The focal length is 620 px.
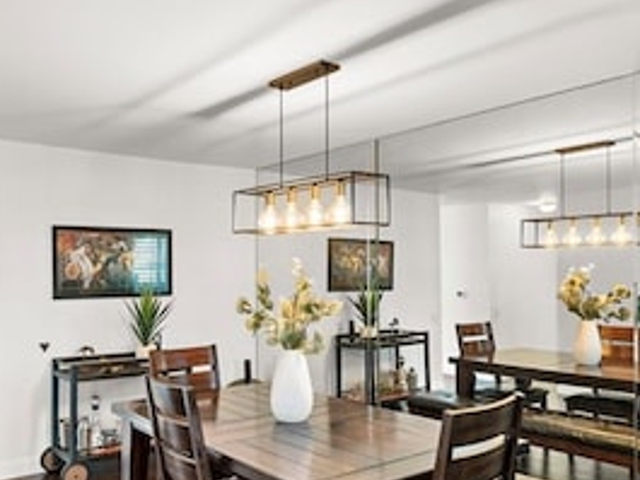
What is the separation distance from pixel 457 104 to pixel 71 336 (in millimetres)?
3390

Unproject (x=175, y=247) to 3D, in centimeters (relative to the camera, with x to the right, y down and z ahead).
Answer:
(-129, 8, 543)

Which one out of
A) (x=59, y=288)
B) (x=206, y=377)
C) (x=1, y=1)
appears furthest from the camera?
(x=59, y=288)

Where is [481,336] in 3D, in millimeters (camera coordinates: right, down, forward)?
(942, 583, 3689)

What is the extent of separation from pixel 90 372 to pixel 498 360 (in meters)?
2.90

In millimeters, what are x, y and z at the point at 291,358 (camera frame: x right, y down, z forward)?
(-148, 582, 2979)

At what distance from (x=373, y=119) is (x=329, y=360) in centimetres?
240

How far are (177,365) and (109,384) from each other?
1524 millimetres

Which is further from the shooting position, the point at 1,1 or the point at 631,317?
the point at 631,317

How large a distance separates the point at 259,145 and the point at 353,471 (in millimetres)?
3181

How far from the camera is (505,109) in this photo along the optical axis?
3733 mm

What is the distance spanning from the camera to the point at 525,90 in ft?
11.4

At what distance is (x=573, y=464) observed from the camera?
3.39 metres

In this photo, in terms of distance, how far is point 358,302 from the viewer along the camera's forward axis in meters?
5.31

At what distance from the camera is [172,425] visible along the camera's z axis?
2493 millimetres

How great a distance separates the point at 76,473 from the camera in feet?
13.8

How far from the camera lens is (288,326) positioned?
2.94m

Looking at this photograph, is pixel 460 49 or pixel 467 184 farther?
pixel 467 184

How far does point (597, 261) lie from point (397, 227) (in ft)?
5.85

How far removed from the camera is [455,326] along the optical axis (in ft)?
13.6

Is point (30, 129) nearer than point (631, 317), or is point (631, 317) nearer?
point (631, 317)

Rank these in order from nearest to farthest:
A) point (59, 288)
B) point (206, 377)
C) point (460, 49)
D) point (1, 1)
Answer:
point (1, 1) → point (460, 49) → point (206, 377) → point (59, 288)

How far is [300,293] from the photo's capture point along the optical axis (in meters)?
2.96
